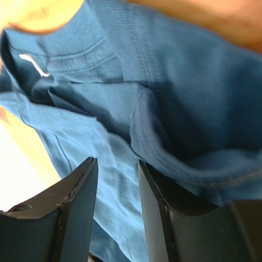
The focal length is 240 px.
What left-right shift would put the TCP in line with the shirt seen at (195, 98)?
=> Right: 3.1 centimeters
